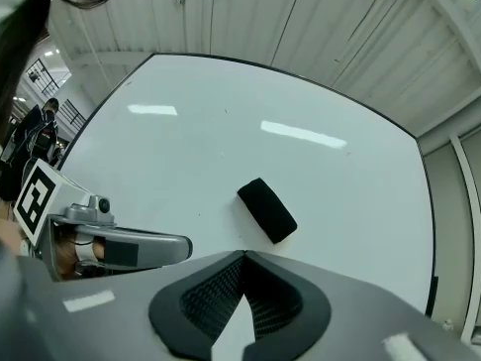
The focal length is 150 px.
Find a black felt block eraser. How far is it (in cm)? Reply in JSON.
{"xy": [269, 211], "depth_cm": 24.5}
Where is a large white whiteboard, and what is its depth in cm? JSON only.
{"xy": [187, 131], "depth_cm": 30.0}
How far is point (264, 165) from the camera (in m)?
0.29
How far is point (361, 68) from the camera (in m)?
1.04
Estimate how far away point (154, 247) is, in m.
0.12
